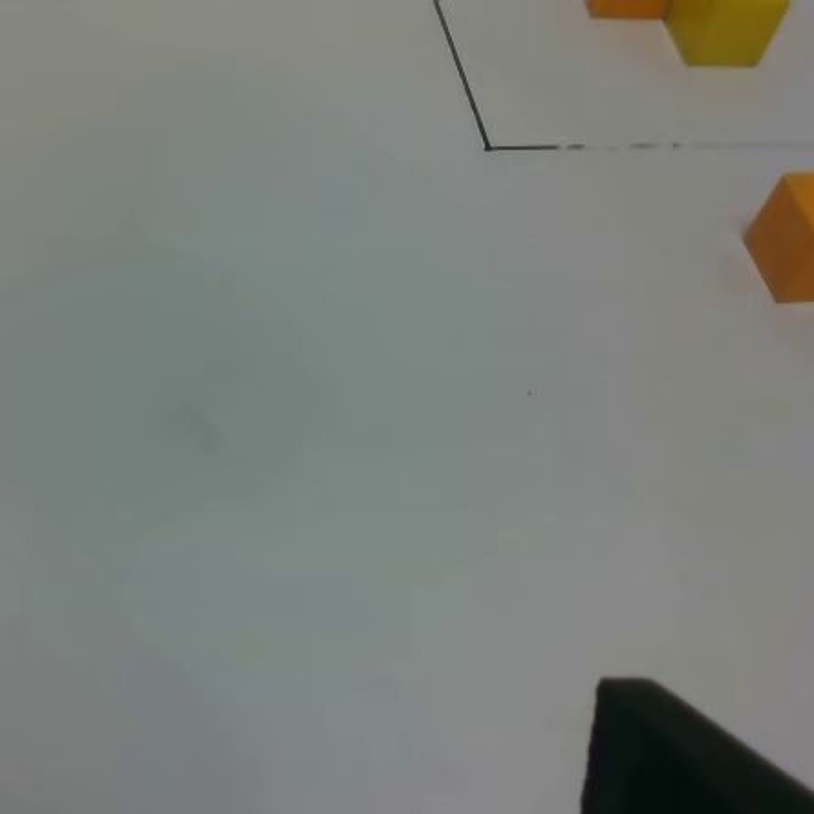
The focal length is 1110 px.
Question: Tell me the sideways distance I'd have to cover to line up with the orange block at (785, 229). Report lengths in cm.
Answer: right by 22.5 cm

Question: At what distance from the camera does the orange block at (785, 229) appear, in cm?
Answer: approx. 46.8 cm

